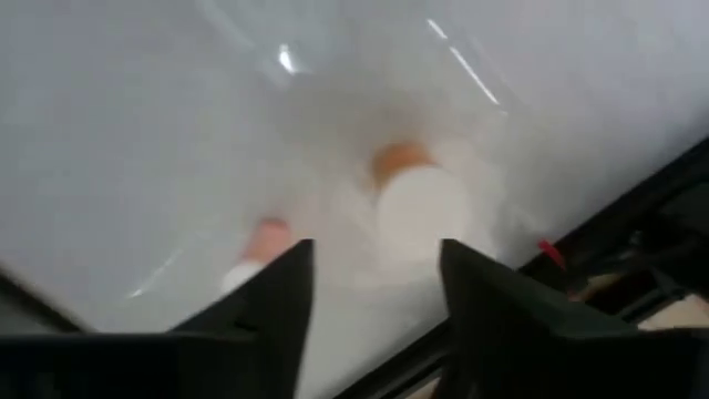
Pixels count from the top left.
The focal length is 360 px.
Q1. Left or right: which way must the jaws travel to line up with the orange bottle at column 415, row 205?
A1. right

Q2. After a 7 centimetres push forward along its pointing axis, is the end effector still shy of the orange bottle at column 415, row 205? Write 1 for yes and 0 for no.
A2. 0

